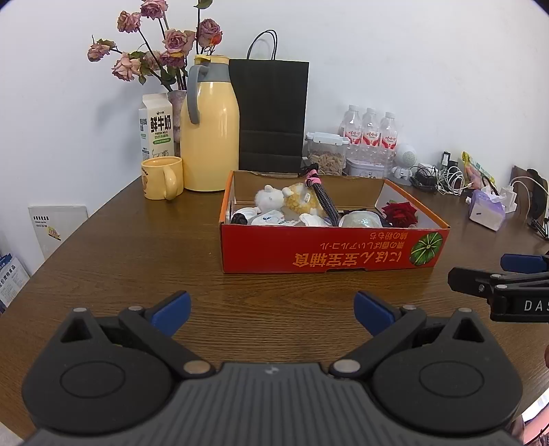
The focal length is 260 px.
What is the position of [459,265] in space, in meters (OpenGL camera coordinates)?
(0.327, -0.064, -0.359)

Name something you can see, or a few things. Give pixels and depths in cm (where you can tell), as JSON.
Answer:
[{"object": "pink tie", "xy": [319, 192]}, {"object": "yellow mug", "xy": [161, 182], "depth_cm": 49.8}, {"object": "snack jar", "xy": [324, 154], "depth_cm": 66.6}, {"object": "milk carton", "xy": [156, 132], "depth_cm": 57.0}, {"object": "red cardboard box", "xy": [329, 250], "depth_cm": 31.1}, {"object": "brown table", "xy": [137, 261], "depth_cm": 32.7}]

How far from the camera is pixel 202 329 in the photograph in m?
0.239

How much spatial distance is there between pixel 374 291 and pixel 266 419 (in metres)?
0.293

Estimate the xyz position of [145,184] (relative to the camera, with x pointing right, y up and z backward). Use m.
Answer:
(-0.280, 0.099, -0.509)

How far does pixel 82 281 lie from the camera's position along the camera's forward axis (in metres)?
0.273

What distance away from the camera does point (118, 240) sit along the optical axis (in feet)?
1.210

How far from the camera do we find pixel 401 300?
0.944 feet

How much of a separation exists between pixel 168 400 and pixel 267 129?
677 millimetres

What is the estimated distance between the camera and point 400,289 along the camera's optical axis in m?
0.306

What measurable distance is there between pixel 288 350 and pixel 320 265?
0.128 metres

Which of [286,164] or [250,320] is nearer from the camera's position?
[250,320]

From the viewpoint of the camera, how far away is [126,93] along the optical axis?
662 mm

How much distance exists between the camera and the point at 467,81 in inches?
25.40

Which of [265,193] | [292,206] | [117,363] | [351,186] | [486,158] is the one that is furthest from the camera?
[486,158]

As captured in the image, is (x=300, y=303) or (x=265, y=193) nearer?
(x=300, y=303)

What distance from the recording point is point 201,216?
45.8 cm

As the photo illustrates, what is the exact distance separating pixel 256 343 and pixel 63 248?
365mm
